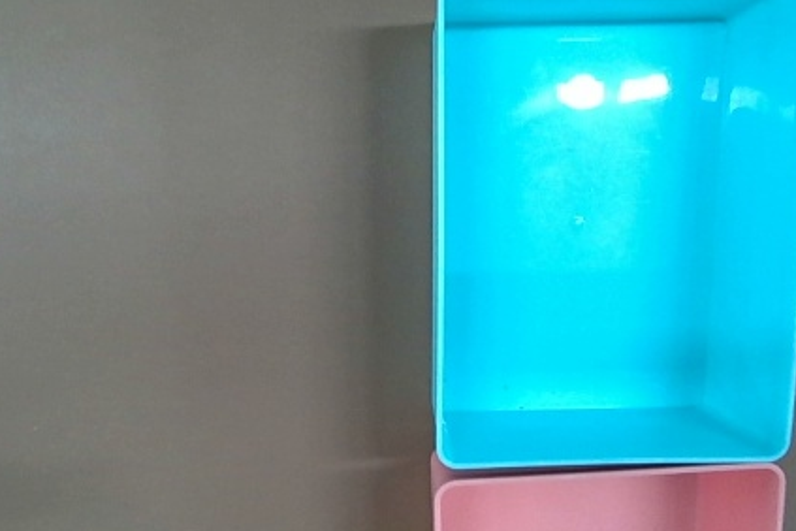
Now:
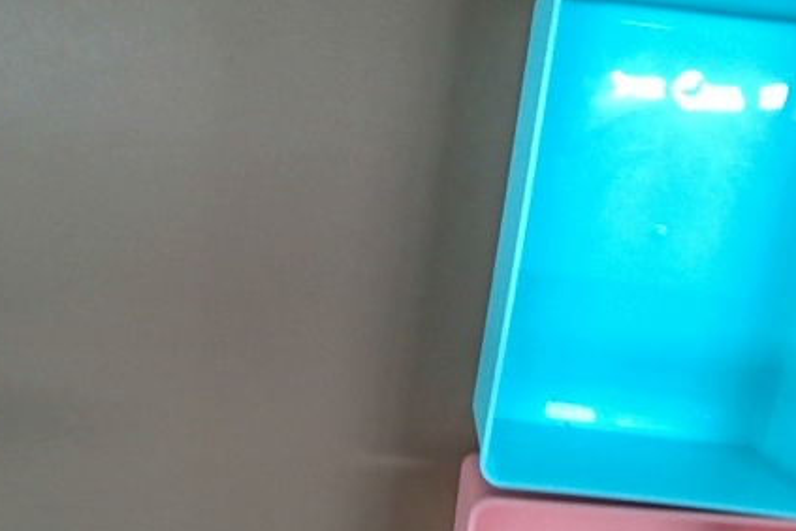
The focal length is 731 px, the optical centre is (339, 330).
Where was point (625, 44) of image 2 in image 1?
[518, 60]
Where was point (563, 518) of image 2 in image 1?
[531, 496]
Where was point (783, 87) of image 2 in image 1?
[664, 79]
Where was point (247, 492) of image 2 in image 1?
[237, 510]
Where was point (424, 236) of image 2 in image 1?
[365, 254]
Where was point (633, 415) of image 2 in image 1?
[579, 391]
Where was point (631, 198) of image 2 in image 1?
[545, 195]
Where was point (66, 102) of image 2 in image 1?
[28, 177]
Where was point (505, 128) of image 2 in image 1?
[423, 149]
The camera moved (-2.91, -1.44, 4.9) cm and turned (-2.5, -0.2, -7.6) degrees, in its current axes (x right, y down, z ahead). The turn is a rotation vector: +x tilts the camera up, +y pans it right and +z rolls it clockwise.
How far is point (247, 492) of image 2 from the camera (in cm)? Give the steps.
Match in image 1: (237, 510)
Lens distortion: small
Corrected for the turn = (237, 510) rotated by (2.5, 0.2, 7.6) degrees = (220, 462)
Disparity in y = 462 - 492 = -30 px
Pixels from centre = 462 - 330 = 132 px
Depth = (focal length * move down - pixels from centre * move ahead) / disparity = (731 * (-1.44) - 132 * 4.9) / (-30) = (-1052.64 - 646.8) / (-30) = -1699.44 / (-30) = 56.6 cm
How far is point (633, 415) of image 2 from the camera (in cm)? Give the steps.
Match in image 1: (579, 391)
Lens distortion: small
Corrected for the turn = (579, 391) rotated by (2.5, 0.2, 7.6) degrees = (573, 390)
Disparity in x = 573 - 633 = -60 px
Pixels from centre = 573 - 339 = 234 px
Depth = (focal length * move right - pixels from centre * move ahead) / disparity = (731 * (-2.91) - 234 * 4.9) / (-60) = (-2127.21 - 1146.6) / (-60) = -3273.81 / (-60) = 54.6 cm
